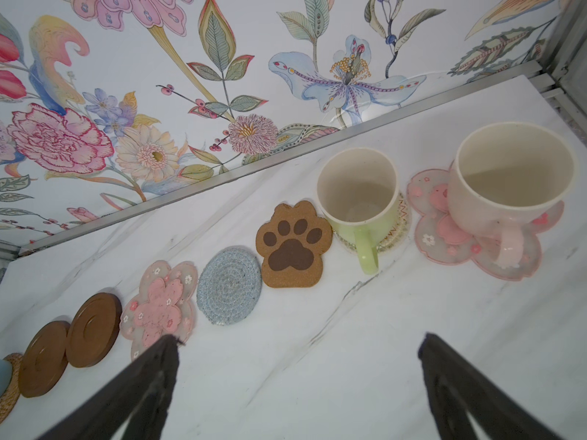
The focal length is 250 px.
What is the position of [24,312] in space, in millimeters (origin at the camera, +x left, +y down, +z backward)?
(559, 180, -527)

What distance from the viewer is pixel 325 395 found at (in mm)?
283

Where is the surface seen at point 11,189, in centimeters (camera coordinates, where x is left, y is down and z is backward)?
(54.7, -5.7, -48.2)

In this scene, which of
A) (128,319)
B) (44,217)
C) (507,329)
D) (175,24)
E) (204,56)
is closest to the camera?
(507,329)

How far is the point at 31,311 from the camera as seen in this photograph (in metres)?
0.520

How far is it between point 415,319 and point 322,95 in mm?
325

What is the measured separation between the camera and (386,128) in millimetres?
377

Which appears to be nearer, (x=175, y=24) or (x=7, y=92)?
(x=175, y=24)

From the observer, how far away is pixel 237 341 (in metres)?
0.342

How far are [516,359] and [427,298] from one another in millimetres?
85

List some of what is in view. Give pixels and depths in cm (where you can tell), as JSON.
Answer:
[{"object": "pink-handled cup", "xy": [509, 182]}, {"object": "pink flower coaster", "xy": [438, 228], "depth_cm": 29.9}]

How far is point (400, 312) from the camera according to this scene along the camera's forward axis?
0.935ft

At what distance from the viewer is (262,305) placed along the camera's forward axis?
0.347 meters

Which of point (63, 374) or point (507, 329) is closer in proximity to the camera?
point (507, 329)

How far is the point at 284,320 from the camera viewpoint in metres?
0.329

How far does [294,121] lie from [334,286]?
0.874 feet

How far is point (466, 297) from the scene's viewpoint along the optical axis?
26.8 cm

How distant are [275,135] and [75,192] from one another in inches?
17.00
